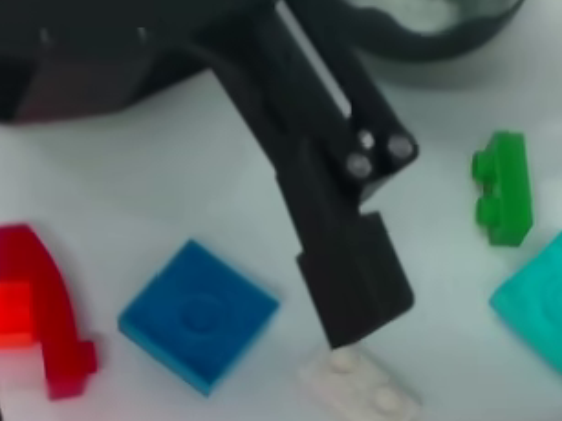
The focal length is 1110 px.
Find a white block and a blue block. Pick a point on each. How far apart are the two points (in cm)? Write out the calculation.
White block: at (357, 398), depth ~ 30.5 cm
Blue block: at (198, 313), depth ~ 30.0 cm
Gap in the image plane ~ 4.9 cm
Depth gap = 30.5 - 30.0 = 0.5 cm
Total distance = sqrt(gap in the image plane**2 + depth gap**2) = sqrt(4.9**2 + 0.5**2) = 4.9 cm
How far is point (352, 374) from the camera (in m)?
0.307
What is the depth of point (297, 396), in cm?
30.5
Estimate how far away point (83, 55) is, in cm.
17.6
